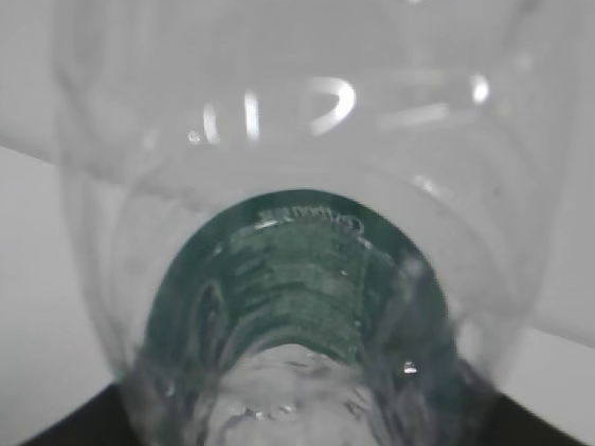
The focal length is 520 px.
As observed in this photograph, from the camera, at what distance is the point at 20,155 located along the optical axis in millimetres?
524

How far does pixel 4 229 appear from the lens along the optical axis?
410mm

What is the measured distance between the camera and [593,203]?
1.365 feet

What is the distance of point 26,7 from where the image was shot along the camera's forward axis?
0.457 meters

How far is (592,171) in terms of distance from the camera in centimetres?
40.5

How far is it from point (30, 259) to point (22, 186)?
11.8cm

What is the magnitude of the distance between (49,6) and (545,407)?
504mm

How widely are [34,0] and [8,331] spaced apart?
0.296 meters

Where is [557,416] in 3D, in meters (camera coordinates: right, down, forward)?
(0.173, 0.130, 0.351)

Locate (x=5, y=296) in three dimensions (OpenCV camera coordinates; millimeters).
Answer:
(-192, 48, 346)

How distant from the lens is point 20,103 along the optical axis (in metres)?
0.506

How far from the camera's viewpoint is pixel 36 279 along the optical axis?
367 mm

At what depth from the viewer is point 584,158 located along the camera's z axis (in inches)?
15.80

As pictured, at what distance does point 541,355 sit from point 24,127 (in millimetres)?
513

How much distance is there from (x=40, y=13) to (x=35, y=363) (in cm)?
31.5

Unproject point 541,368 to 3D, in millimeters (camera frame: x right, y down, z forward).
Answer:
(184, 109, 395)

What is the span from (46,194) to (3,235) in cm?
7.5

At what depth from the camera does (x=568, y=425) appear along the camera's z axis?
346 mm
